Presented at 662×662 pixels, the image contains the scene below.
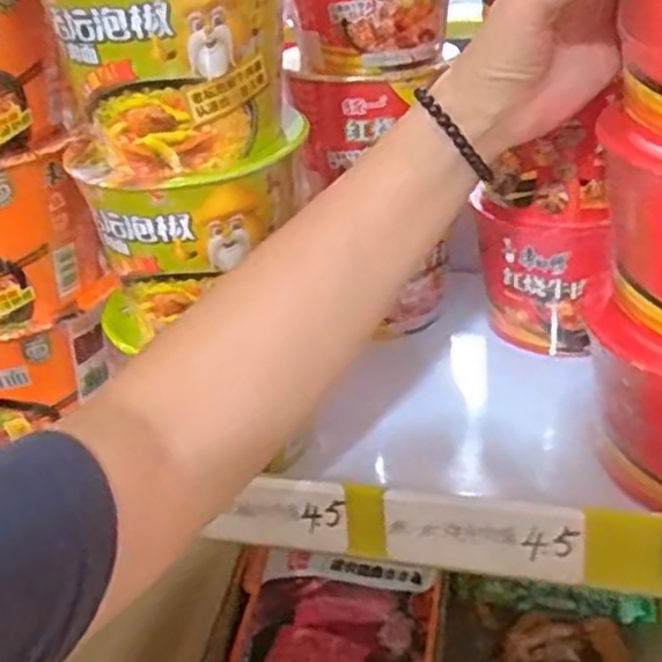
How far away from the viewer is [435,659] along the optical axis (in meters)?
0.722

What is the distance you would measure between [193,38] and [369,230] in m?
0.121

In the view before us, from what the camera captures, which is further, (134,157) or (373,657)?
(373,657)

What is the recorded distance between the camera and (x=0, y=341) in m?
0.480

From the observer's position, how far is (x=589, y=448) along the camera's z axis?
515 millimetres

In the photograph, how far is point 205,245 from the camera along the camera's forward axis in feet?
1.350

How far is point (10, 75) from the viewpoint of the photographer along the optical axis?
41.7 cm

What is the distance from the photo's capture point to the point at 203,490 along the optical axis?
1.170 ft

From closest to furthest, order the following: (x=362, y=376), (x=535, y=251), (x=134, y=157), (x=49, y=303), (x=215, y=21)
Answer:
(x=215, y=21) < (x=134, y=157) < (x=49, y=303) < (x=535, y=251) < (x=362, y=376)

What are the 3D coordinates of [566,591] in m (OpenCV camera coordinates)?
(0.201, 0.219, 0.743)

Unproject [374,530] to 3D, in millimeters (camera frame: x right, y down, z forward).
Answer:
(24, 109, 475)

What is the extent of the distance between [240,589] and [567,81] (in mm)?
561

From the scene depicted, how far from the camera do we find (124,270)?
1.420 ft

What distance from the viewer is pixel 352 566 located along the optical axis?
783 mm

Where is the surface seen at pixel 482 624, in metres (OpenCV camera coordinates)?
(0.127, 0.244, 0.738)

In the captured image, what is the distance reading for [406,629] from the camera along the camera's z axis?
737 mm

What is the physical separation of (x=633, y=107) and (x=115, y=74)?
250 millimetres

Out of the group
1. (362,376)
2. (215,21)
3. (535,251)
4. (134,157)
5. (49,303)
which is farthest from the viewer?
(362,376)

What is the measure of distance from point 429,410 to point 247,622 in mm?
310

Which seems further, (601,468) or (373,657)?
(373,657)

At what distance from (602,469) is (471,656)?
28.5 cm

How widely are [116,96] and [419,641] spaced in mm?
547

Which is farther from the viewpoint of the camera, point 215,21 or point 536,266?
point 536,266
